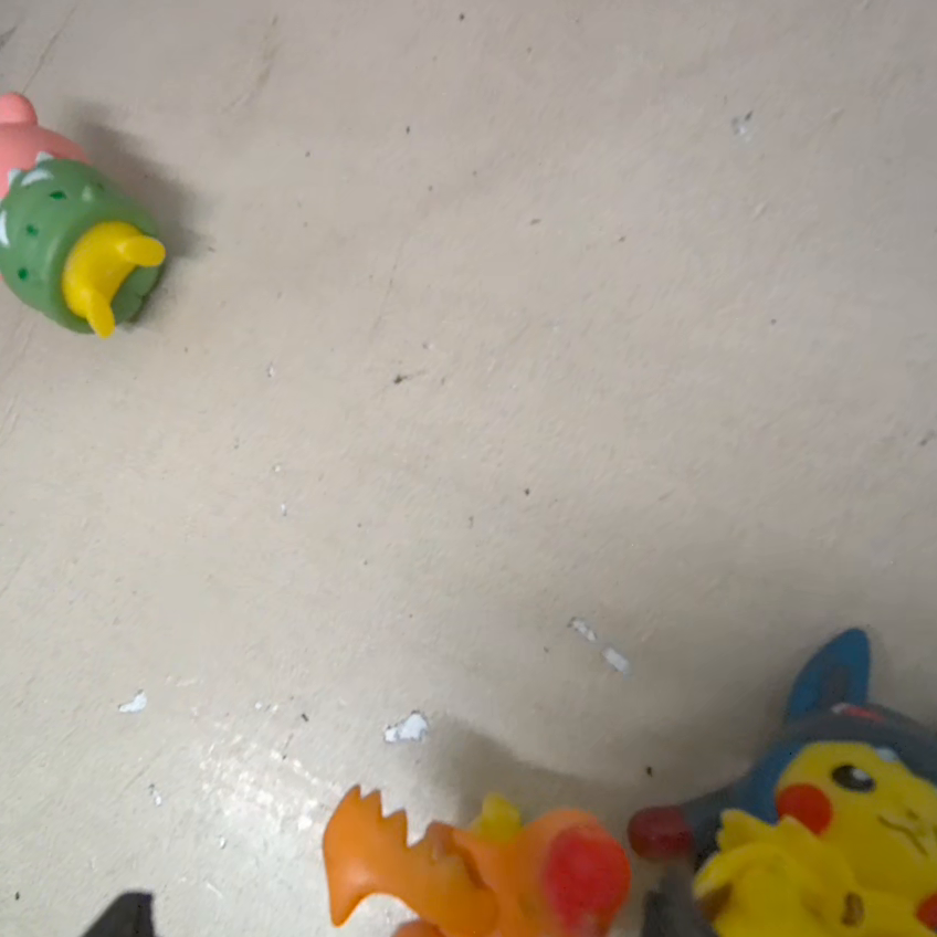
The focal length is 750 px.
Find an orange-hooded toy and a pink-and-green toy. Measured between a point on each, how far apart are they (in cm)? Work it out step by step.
Orange-hooded toy: pixel (517, 892), depth: about 13.3 cm
Pink-and-green toy: pixel (31, 210), depth: about 19.1 cm
Offset in the image plane: about 17.9 cm
Depth offset = 19.1 - 13.3 = 5.8 cm
Total distance = sqrt(offset in the image plane^2 + depth offset^2) = sqrt(17.9^2 + 5.8^2) = 18.8 cm
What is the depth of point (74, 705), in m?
0.215
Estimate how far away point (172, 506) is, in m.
0.213
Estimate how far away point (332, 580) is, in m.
0.193
